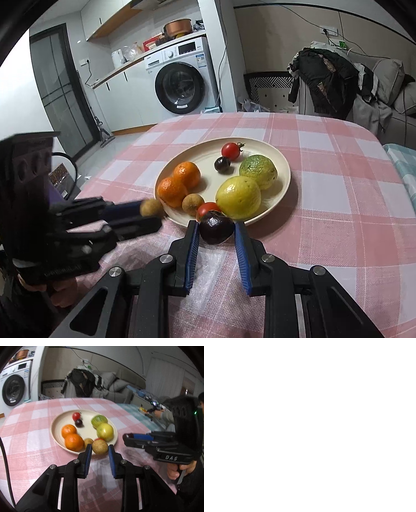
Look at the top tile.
estimated depth of the dark purple fruit at [216, 227] (metres): 0.12
lens-to-small brown fruit at [192, 204] distance (metres): 0.22
measured distance the cream plate at [287, 171] to the pink-checked tabletop at [347, 215] (metres): 0.11
the cream plate at [287, 171] depth (metres): 0.23
measured distance the yellow-green fruit at [239, 197] to the spot at pixel [361, 183] (metres): 0.23
camera-to-yellow-green fruit at [239, 197] distance (metres): 0.18
camera depth of the pink-checked tabletop at [347, 215] (metres): 0.17
nearer item, the spot at pixel [289, 244] vs the spot at pixel [361, 183]: spot at pixel [289, 244]
